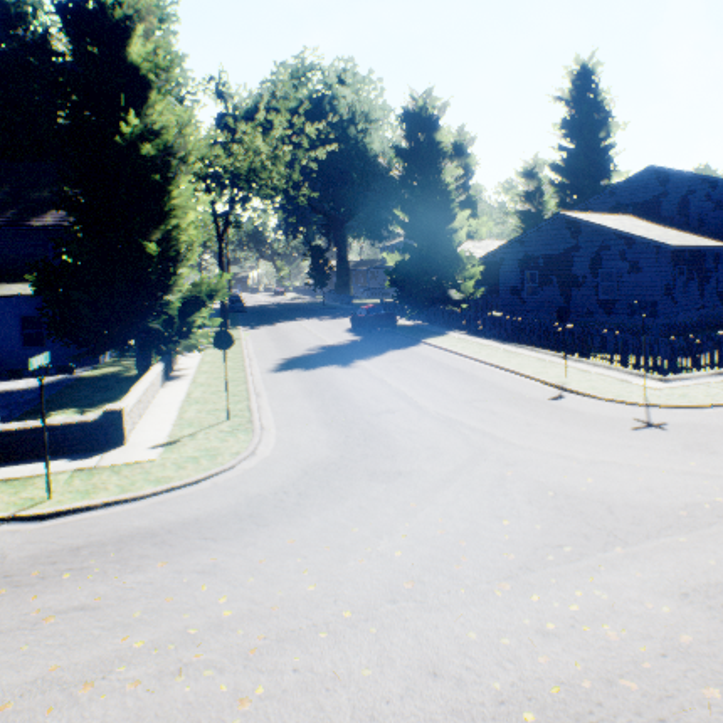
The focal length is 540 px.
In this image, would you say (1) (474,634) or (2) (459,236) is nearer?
(1) (474,634)

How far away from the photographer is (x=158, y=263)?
21.7 m

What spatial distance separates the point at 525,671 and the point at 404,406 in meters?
10.2

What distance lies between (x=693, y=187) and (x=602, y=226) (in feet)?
35.9

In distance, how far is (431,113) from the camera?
113 ft

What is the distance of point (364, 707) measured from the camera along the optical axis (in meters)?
5.09

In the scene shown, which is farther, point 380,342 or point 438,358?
point 380,342

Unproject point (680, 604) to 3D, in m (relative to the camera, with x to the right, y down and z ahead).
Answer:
(3.50, 2.62, 5.90)

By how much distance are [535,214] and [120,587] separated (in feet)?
211

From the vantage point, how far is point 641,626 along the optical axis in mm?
5642

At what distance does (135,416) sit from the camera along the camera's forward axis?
14603 millimetres

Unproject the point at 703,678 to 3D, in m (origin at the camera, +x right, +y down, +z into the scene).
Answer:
(3.09, 2.81, 4.91)

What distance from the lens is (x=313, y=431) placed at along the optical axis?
1352cm

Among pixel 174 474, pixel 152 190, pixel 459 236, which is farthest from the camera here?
pixel 459 236

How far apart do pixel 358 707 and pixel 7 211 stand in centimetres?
3328

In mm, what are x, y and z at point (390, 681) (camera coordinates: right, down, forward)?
(312, 2885, 5333)

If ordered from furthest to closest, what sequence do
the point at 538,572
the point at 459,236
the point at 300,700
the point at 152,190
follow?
the point at 459,236
the point at 152,190
the point at 538,572
the point at 300,700

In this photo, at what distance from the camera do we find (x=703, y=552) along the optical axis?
6.81 metres

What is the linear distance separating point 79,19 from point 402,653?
2328cm

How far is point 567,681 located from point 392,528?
3449 mm

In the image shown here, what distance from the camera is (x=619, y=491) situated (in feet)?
28.6

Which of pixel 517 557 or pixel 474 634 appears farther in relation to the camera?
pixel 517 557

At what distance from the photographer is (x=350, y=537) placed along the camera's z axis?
26.5 ft
